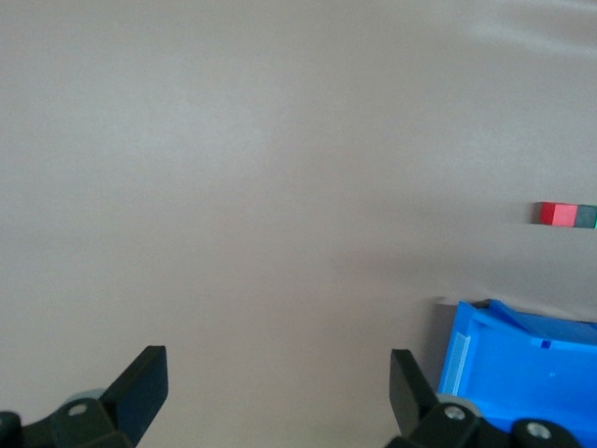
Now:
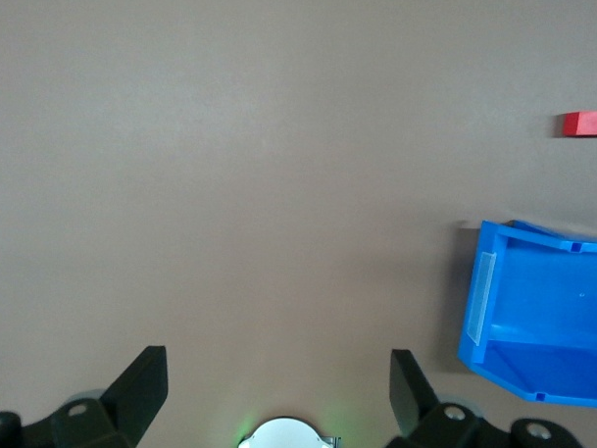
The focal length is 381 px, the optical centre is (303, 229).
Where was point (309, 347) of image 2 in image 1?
[283, 410]
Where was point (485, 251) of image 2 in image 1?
[460, 332]
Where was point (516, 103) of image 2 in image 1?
[497, 188]
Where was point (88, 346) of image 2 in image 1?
[58, 398]
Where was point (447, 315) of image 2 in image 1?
hidden
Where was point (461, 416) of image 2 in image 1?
on the gripper
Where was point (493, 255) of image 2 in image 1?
[467, 338]
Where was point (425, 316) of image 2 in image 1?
hidden
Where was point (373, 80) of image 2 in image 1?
[360, 157]
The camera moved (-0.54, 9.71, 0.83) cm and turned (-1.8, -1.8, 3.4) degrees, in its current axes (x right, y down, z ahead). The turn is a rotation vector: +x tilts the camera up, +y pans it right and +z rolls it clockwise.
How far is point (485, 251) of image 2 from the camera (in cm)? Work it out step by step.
Same point in image 1: (460, 332)
Lens distortion: small
Corrected for the turn = (460, 332) rotated by (1.8, 1.8, -3.4) degrees = (478, 311)
Parallax in y = 311 - 251 = 60 px
Pixels from centre = 311 - 229 = 82 px
Depth = (focal length * move down - pixels from centre * move ahead) / parallax = (381 * 9.71 - 82 * 0.83) / 60 = (3699.51 - 68.06) / 60 = 3631.45 / 60 = 60.5 cm
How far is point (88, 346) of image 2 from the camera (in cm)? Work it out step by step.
Same point in image 1: (58, 398)
Lens distortion: small
Corrected for the turn = (58, 398) rotated by (1.8, 1.8, -3.4) degrees = (87, 394)
Parallax in y = 394 - 346 = 48 px
Pixels from centre = 394 - 229 = 165 px
Depth = (focal length * move down - pixels from centre * move ahead) / parallax = (381 * 9.71 - 165 * 0.83) / 48 = (3699.51 - 136.95) / 48 = 3562.56 / 48 = 74.2 cm
